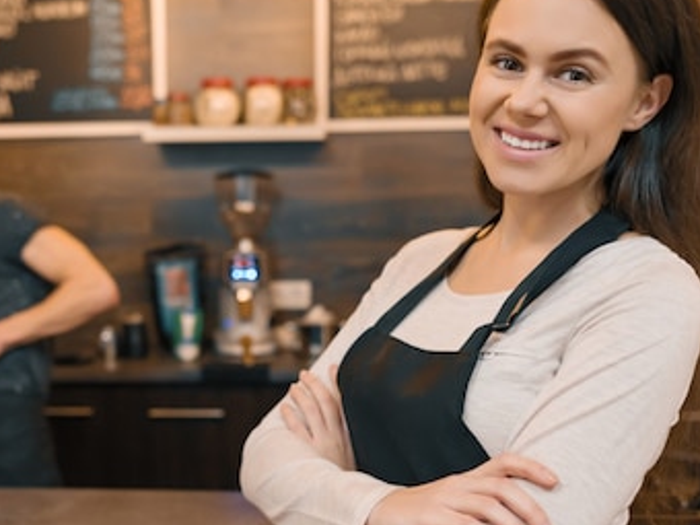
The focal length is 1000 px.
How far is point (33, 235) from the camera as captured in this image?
2609mm

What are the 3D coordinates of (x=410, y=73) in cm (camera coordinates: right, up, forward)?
(23, 71, 377)

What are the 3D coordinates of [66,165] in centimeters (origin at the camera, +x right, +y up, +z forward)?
(-111, 38, 393)

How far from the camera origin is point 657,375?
912mm

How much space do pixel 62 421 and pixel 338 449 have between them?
8.04ft

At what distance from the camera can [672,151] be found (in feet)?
3.60

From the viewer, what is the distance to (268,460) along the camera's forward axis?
1.13 meters

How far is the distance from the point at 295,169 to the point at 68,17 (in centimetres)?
103

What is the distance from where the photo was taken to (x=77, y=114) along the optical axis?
153 inches

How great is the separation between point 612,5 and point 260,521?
1020mm

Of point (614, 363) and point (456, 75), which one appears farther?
point (456, 75)

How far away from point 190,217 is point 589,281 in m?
3.07

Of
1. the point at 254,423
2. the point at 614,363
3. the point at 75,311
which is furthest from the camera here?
the point at 254,423

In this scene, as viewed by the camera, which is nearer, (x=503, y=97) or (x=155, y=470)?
(x=503, y=97)

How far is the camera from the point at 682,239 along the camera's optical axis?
43.2 inches

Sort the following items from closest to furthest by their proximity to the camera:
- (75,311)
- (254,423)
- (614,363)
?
(614,363), (75,311), (254,423)

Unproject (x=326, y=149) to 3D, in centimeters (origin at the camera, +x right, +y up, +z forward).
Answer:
(-9, 44, 388)

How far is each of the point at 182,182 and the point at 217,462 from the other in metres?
1.15

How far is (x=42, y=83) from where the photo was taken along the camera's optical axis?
388cm

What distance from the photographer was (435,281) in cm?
119

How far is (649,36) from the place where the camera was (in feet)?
3.33

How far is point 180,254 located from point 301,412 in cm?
267

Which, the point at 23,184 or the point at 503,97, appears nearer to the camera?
the point at 503,97
